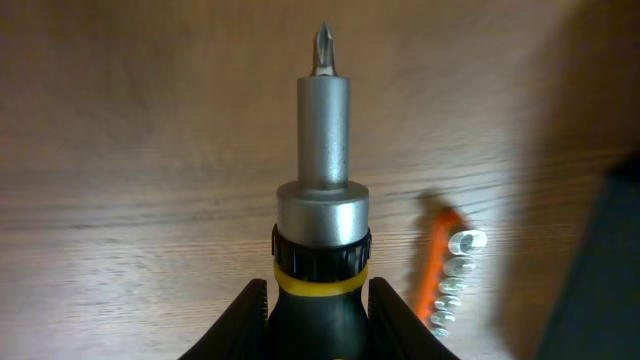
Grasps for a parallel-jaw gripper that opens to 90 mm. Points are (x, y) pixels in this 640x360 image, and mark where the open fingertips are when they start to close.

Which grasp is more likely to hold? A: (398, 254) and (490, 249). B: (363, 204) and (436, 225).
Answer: A

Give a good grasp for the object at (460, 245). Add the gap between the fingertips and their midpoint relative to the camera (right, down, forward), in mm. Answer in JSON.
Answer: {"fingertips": [[405, 267], [468, 282]], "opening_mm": 47, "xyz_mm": [73, 59, 202]}

